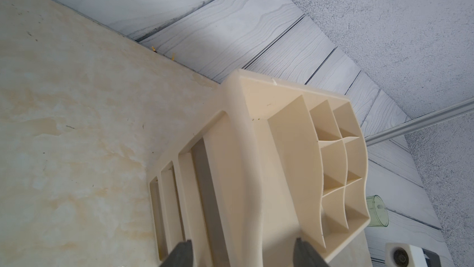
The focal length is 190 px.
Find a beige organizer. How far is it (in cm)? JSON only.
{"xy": [258, 177], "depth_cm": 11.9}
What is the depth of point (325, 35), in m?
0.432
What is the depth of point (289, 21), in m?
0.404
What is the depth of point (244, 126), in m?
0.125
